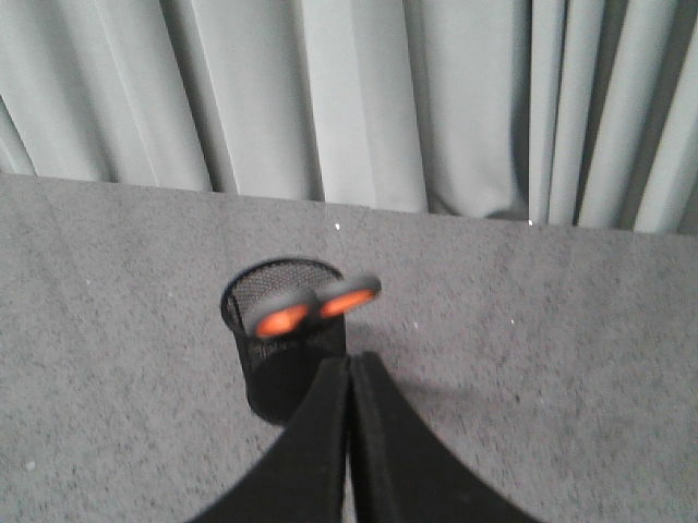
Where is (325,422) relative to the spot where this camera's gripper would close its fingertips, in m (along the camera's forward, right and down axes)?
(-0.033, -0.005, -0.005)

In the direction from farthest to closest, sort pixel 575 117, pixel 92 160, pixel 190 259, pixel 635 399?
pixel 92 160
pixel 190 259
pixel 575 117
pixel 635 399

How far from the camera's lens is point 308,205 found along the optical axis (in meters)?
0.646

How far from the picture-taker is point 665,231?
0.571 metres

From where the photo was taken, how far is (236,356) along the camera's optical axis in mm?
453

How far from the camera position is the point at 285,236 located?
1.953 feet

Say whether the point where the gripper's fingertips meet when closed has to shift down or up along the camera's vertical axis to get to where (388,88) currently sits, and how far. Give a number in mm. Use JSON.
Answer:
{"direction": "up", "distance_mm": 196}

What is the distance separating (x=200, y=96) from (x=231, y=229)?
167 millimetres

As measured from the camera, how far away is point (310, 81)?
576 mm

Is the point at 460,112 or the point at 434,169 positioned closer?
the point at 460,112

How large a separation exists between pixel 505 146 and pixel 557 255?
13.2 centimetres

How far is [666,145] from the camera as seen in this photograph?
52.7 centimetres

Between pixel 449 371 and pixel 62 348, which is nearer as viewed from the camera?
pixel 449 371

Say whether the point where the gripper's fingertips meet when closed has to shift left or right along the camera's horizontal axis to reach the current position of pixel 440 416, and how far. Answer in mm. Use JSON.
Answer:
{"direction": "right", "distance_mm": 63}

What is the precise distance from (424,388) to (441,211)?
0.969ft

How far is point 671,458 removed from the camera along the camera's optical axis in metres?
0.356

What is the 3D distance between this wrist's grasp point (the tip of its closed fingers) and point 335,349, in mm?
258

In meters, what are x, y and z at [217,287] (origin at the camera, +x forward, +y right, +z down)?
(0.531, -0.135, 0.037)

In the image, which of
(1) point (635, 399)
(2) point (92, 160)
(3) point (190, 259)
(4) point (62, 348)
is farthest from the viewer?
(2) point (92, 160)

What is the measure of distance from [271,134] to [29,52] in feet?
1.006

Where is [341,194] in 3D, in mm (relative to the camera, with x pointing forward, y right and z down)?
(643, -14, -67)

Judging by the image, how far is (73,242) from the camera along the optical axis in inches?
24.11

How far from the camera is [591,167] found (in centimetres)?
56.9

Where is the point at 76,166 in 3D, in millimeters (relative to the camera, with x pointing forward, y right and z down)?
(730, -374, -114)

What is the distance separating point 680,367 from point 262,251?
0.396m

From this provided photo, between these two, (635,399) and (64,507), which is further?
(635,399)

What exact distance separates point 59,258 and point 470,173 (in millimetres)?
468
